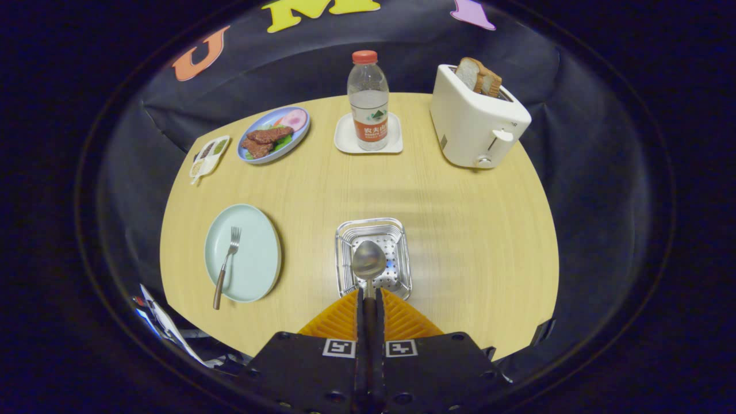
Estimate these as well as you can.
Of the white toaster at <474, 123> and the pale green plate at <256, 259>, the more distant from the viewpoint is the pale green plate.
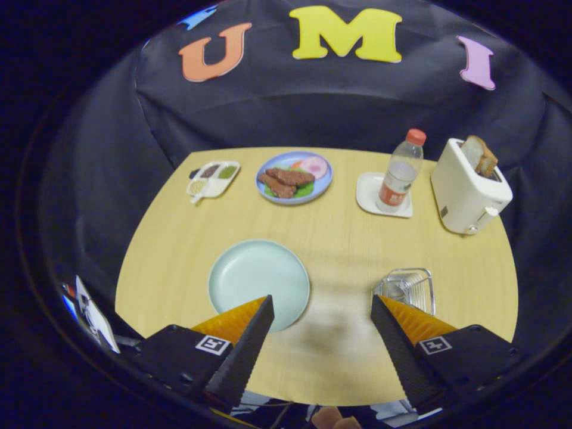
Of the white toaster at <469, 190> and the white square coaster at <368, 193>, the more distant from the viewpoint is the white square coaster.
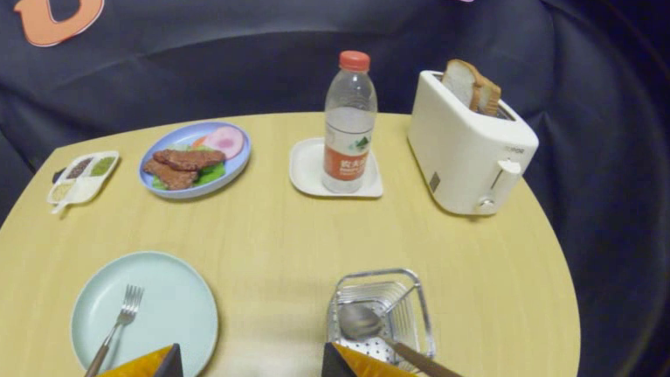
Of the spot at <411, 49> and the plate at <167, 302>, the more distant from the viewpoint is the spot at <411, 49>.
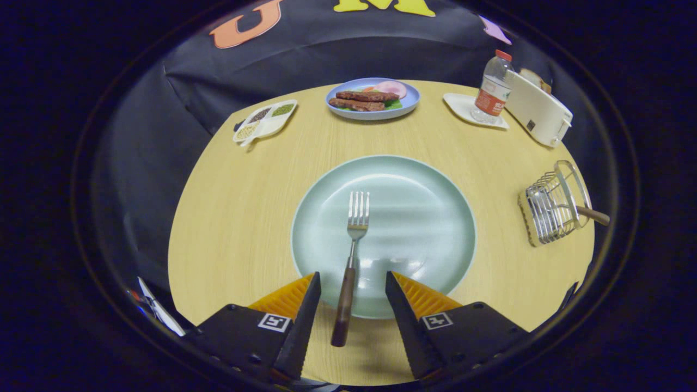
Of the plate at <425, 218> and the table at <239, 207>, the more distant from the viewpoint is the table.
